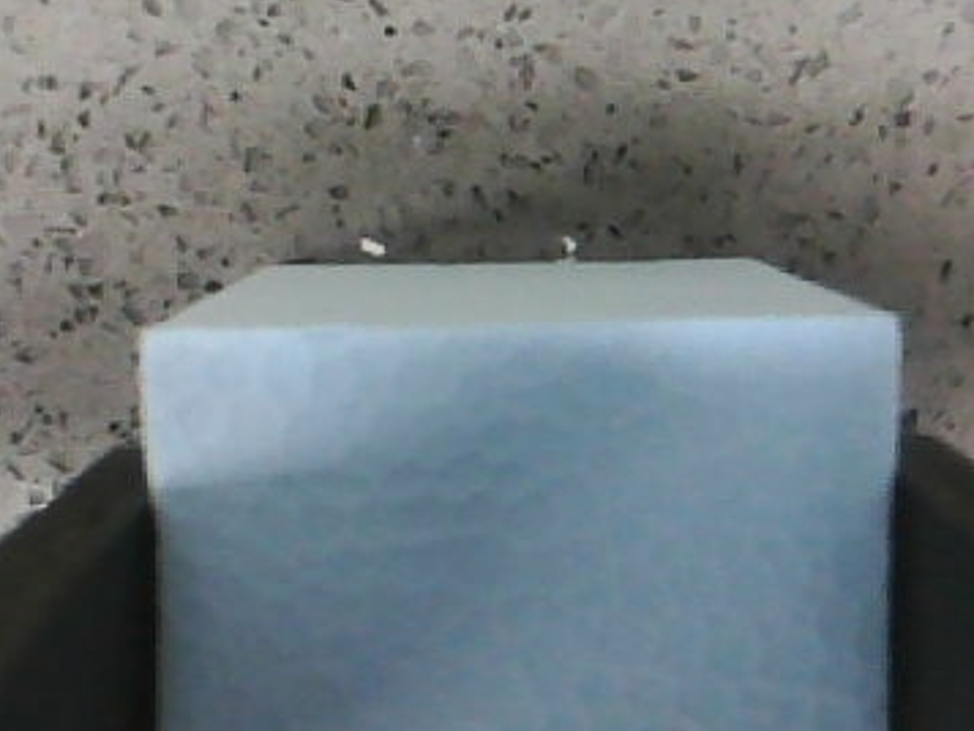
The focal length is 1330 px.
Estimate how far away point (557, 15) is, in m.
0.165
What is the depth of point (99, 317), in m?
0.163
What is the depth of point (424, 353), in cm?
10.1
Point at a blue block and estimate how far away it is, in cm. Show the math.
Position in the image: (527, 535)
Edges: (165, 597), (885, 597)
Size in the image = 885 − 165 = 720 px
Actual size ≈ 5.5 cm
Distance = focal length × actual size / size in the image = 1330 × 5.5 / 720 = 10.2 cm
